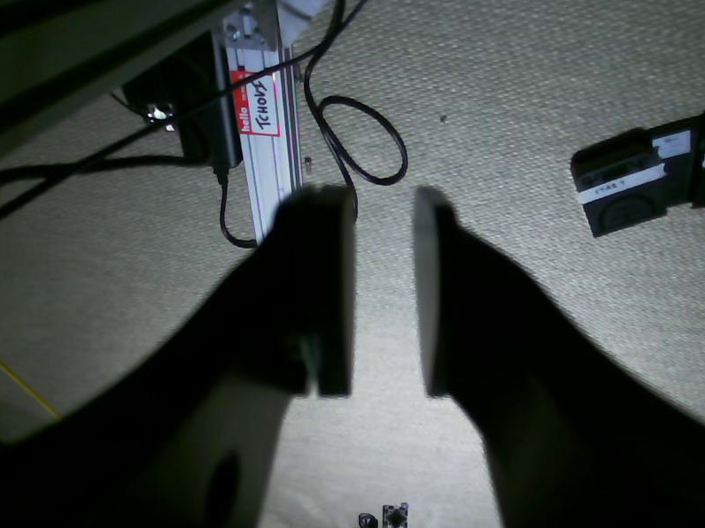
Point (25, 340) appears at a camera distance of 1216 millimetres.
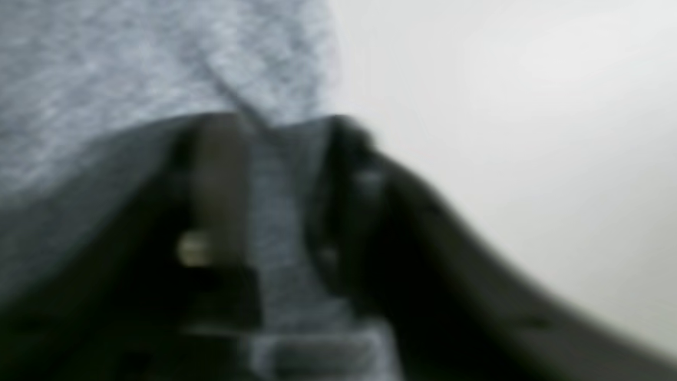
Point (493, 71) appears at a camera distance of 110 millimetres.
